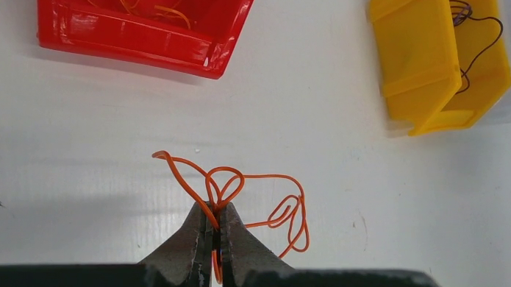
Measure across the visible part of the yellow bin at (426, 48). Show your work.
Real span ≈ 15.6 cm
Edge pixels: (381, 67), (505, 45)
Span in the image = √((505 − 381)² + (67 − 45)²) = 126 px
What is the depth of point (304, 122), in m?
0.314
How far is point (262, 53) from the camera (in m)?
0.300
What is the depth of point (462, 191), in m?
0.433
